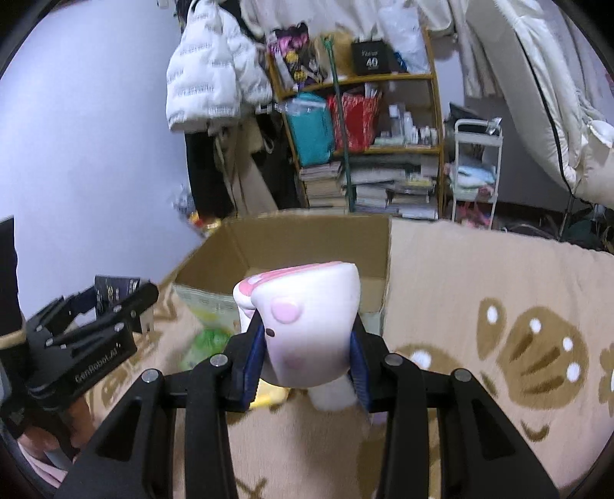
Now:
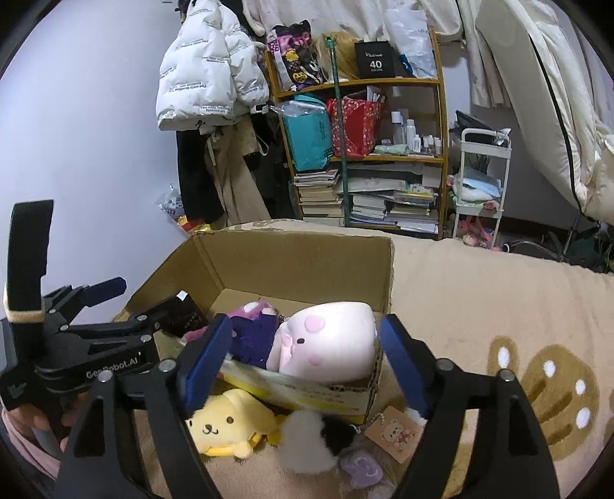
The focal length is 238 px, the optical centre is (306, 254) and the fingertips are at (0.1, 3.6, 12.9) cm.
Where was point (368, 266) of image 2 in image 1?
[372, 241]
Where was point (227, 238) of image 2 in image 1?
[252, 225]
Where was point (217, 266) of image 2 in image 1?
[243, 248]
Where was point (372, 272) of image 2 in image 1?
[374, 246]
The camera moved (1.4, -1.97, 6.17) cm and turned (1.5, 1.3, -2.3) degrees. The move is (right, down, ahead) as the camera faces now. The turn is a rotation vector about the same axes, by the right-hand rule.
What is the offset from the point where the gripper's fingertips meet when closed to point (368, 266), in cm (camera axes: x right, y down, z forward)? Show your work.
In image 1: (372, 241)
Lens distortion: too large to triangulate
Estimated depth ≈ 23.6 cm
Right of the camera ≈ 6.3 cm
Down from the camera ≈ 1.2 cm
From the fingertips = (right, down, depth) - fingertips = (6.3, 1.2, 23.6) - (0.1, 3.6, 12.9) = (6.2, -2.4, 10.7) cm
Between the fingers? no
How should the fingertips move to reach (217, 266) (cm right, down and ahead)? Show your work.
In image 1: (243, 248)
Lens distortion: too large to triangulate
Estimated depth ≈ 32.0 cm
Right of the camera ≈ -12.6 cm
Down from the camera ≈ 1.6 cm
From the fingertips = (right, down, depth) - fingertips = (-12.6, 1.6, 32.0) - (0.1, 3.6, 12.9) = (-12.7, -2.0, 19.1) cm
Between the fingers? no
